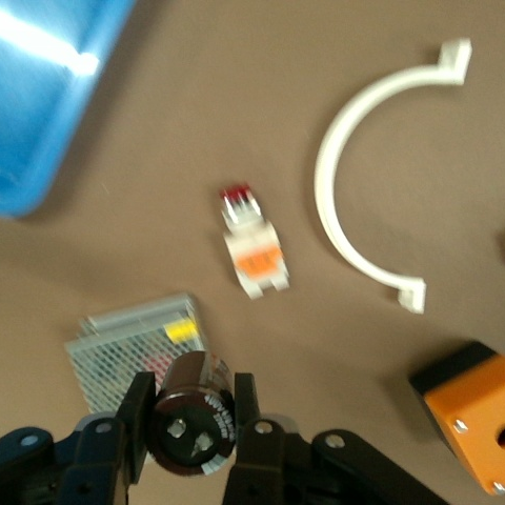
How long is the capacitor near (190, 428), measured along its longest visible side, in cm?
Looks like 4.6 cm.
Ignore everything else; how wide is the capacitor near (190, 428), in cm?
2.7 cm
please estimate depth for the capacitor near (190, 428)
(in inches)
That's 5.3 in.
